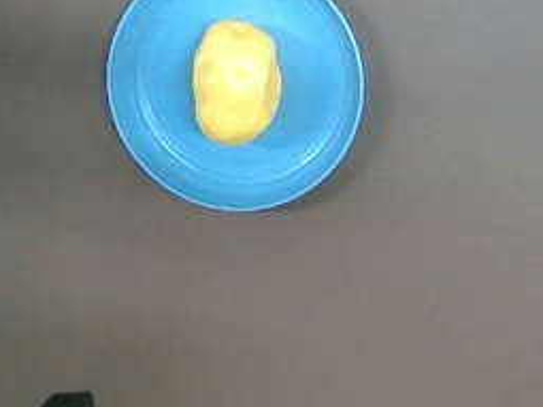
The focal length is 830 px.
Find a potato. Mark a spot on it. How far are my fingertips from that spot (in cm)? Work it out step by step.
Where the fingertips would meet: pixel (340, 403), depth ≈ 16.4 cm
Potato: pixel (235, 86), depth ≈ 60.4 cm
Ahead = object depth - fingertip depth = 60.4 - 16.4 = 44.0 cm
Right of the fingertips ≈ -10.6 cm
Down from the fingertips ≈ -7.2 cm
Total distance = sqrt(ahead^2 + right^2 + down^2) = sqrt(44.0^2 + (-10.6)^2 + (-7.2)^2) = 45.8 cm
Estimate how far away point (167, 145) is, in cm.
65.5
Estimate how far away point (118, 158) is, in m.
0.673
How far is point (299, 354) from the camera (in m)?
0.695
